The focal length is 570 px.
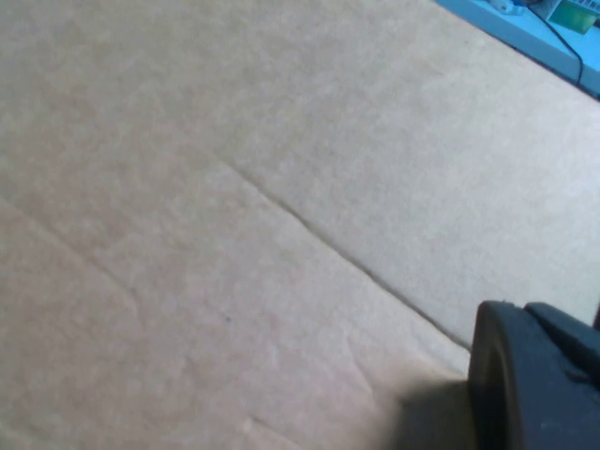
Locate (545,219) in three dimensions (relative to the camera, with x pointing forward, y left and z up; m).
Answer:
(0.162, -0.071, 0.004)

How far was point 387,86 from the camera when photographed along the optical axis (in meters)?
0.179

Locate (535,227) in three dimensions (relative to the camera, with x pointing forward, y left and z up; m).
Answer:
(0.159, -0.067, 0.001)

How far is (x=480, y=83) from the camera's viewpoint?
199 millimetres

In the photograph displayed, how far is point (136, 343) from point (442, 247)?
0.078 metres

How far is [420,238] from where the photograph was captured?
0.141 metres

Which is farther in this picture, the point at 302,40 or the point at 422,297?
the point at 302,40

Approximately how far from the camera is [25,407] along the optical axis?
0.295 ft

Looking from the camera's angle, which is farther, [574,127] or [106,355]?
[574,127]

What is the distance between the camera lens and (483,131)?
181 mm

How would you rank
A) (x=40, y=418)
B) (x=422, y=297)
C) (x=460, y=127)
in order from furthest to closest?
(x=460, y=127) > (x=422, y=297) > (x=40, y=418)

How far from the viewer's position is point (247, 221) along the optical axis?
0.127 metres

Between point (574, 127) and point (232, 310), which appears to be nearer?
point (232, 310)

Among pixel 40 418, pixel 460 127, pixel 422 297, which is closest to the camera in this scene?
pixel 40 418

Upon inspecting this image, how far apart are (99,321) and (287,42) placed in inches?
4.34

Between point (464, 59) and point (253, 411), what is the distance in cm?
15.7

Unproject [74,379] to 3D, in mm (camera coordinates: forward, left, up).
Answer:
(95, 36, -24)

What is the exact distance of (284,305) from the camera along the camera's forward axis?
0.383 ft

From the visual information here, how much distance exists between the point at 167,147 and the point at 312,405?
0.222 feet

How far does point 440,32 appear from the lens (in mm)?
214

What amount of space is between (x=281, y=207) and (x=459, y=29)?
0.132 m

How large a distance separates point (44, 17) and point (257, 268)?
8.9 cm

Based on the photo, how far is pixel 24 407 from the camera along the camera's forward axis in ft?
0.295
